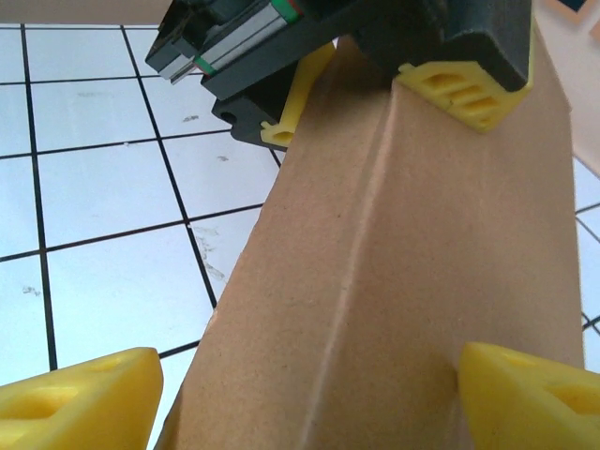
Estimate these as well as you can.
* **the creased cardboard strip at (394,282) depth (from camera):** 8.7 cm.
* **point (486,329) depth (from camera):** 11.0 cm.
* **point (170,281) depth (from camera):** 26.4 cm.
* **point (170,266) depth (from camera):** 27.1 cm.
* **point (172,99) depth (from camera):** 38.2 cm.
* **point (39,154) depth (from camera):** 30.6 cm.
